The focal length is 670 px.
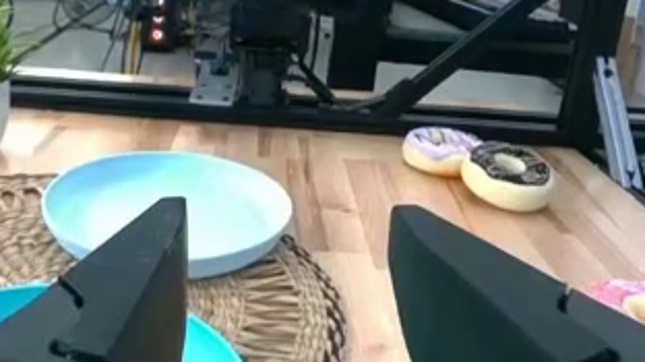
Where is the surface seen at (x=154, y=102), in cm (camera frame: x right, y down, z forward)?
(-19.8, -9.1, 76.0)

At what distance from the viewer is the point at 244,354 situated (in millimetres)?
367

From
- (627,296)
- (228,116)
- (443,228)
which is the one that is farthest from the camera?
(228,116)

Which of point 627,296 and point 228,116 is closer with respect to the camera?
point 627,296

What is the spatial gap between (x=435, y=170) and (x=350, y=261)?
0.700 ft

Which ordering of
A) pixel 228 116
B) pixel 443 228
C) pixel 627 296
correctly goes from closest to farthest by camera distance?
pixel 443 228 < pixel 627 296 < pixel 228 116

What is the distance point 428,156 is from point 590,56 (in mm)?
249

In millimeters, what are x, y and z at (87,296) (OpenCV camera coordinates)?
(-25, 12, 70)

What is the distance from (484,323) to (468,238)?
17 mm

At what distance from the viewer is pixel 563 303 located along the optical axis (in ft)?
0.26

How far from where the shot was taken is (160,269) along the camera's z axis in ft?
0.26

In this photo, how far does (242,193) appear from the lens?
539 mm

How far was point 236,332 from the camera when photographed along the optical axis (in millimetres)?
383

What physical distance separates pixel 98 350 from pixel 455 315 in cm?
4.6

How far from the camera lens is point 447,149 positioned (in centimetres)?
67.7

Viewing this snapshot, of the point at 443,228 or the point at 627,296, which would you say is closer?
the point at 443,228

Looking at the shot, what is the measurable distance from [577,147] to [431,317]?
30.32 inches

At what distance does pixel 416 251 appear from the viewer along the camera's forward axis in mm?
99

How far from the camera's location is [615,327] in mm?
73

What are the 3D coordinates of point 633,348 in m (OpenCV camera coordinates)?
(0.029, 0.016, 0.070)

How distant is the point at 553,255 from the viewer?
556 millimetres

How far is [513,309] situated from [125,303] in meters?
0.04
